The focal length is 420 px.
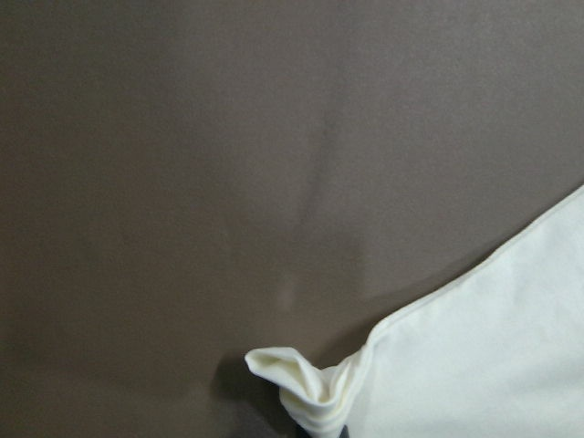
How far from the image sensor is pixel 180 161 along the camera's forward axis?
5.94 inches

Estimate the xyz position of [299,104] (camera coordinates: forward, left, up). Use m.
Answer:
(0.156, -0.003, 0.043)

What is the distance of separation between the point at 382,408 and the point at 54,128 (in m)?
0.157

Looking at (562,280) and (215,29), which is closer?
(215,29)

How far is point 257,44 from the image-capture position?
152mm

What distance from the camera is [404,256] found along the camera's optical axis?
0.547ft

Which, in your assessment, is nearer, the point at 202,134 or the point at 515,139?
the point at 202,134

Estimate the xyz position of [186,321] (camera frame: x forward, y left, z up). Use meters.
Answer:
(0.155, 0.039, -0.036)

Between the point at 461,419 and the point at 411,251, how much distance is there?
0.070 metres

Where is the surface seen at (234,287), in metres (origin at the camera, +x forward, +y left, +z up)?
(0.157, 0.022, -0.025)

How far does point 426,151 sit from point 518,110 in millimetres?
43

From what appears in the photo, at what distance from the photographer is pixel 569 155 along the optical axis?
6.94 inches

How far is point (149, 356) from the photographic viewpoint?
0.153 m

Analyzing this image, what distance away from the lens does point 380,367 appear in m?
0.163

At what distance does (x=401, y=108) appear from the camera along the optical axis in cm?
16.3

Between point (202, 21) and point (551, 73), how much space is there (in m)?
0.140

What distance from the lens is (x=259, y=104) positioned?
0.505 ft

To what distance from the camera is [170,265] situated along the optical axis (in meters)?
0.152

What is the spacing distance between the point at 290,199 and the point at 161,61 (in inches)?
2.60

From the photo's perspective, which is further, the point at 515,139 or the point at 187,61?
the point at 515,139
